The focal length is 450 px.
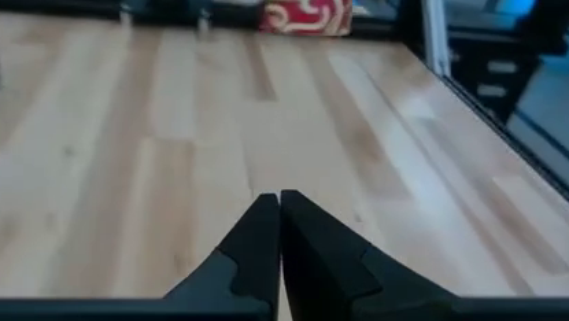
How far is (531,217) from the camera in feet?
1.25

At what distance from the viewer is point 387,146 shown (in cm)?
43.6

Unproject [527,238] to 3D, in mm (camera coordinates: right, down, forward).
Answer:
(181, 58, 358)

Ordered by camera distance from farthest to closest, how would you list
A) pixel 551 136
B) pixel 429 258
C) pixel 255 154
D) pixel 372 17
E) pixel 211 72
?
pixel 551 136 > pixel 372 17 > pixel 211 72 > pixel 255 154 > pixel 429 258

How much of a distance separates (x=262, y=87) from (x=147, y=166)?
0.634ft

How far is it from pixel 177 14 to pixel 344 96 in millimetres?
276

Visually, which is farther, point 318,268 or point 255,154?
point 255,154

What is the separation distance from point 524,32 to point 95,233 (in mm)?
747

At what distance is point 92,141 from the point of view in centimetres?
35.8

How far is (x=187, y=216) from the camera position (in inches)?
12.15

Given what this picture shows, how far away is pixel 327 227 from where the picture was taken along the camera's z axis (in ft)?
0.28

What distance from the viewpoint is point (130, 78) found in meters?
0.46

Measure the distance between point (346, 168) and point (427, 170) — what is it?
0.08m

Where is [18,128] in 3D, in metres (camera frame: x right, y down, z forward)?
(-0.226, -0.027, 0.353)

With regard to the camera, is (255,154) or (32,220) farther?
(255,154)

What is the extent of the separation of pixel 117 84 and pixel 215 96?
0.342 feet

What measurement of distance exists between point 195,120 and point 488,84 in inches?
21.81

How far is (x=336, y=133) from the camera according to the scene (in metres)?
0.44

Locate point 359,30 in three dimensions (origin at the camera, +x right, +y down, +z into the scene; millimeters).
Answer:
(113, -199, 684)

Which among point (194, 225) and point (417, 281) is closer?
point (417, 281)

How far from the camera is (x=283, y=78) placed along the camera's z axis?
0.52 metres

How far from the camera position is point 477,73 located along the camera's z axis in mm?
751

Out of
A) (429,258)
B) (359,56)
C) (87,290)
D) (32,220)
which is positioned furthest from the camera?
(359,56)
